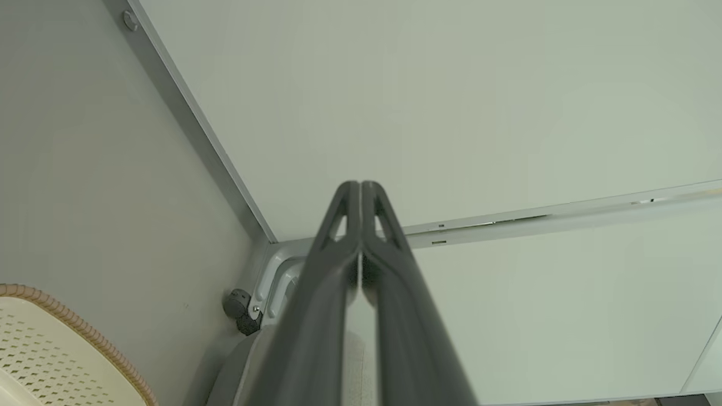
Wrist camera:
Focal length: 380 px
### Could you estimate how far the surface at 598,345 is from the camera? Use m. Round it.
1.15m.

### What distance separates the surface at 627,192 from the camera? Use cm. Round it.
Maybe 77cm.

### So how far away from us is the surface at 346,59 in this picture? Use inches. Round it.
It's 24in away.

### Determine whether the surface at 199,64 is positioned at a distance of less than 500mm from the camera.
no

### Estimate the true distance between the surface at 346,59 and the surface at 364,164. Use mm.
~220mm

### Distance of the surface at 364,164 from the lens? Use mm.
Close to 756mm.

